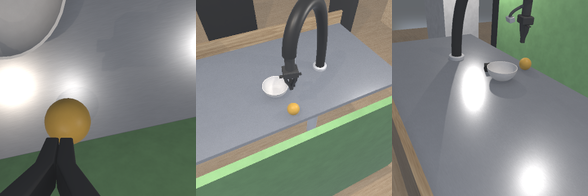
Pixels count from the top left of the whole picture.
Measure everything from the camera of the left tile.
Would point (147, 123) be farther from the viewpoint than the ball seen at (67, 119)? Yes.
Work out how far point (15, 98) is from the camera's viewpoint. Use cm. About 24.8 cm.
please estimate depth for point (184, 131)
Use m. About 0.731 m.
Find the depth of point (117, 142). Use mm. About 730 mm.
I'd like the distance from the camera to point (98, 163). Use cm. About 63.1 cm.
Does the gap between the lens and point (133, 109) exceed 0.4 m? No.
